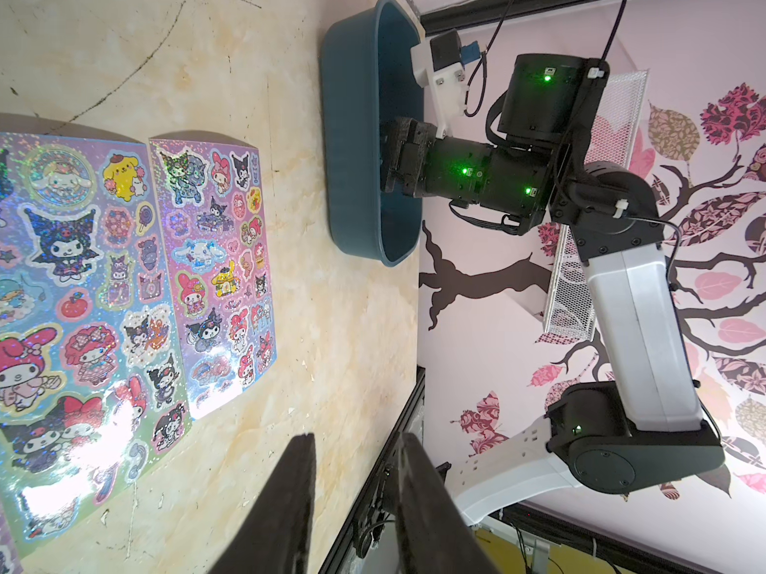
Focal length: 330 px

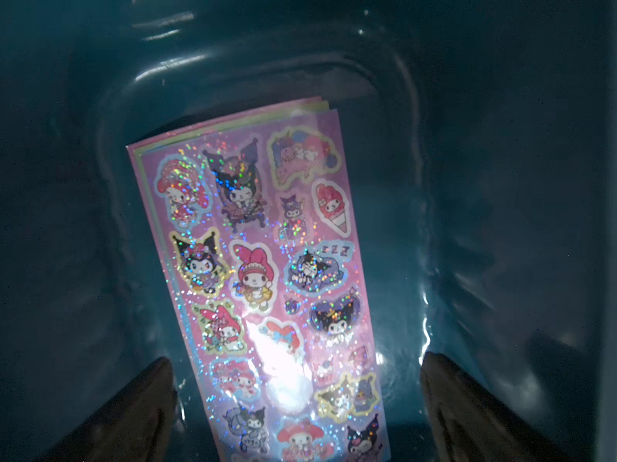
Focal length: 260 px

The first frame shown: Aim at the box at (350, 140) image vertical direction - up
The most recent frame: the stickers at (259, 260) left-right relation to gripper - left
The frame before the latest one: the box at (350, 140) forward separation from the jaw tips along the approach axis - 10 inches
